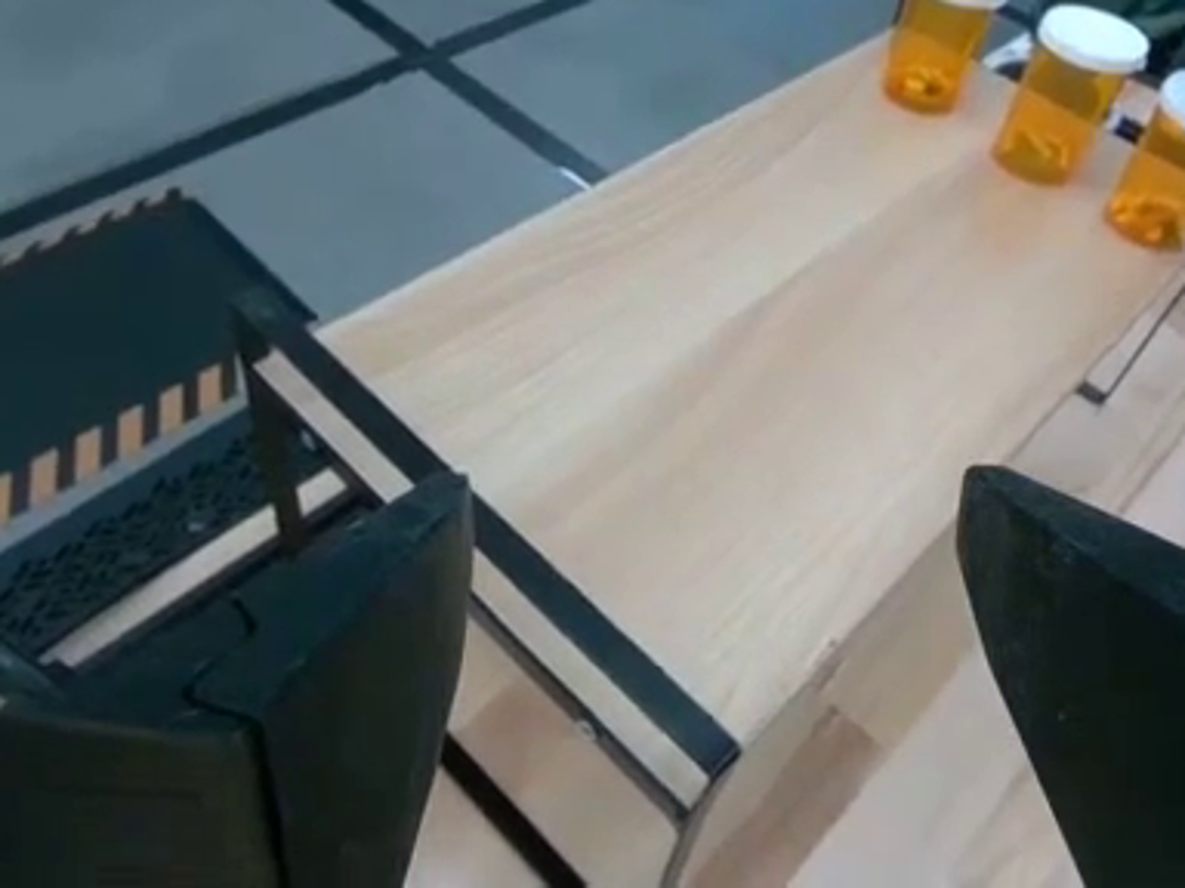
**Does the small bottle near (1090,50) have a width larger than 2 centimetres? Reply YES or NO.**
YES

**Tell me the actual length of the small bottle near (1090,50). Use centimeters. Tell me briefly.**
7.7 centimetres or so.

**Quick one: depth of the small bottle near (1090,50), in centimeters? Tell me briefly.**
Depth: 41.7 centimetres.

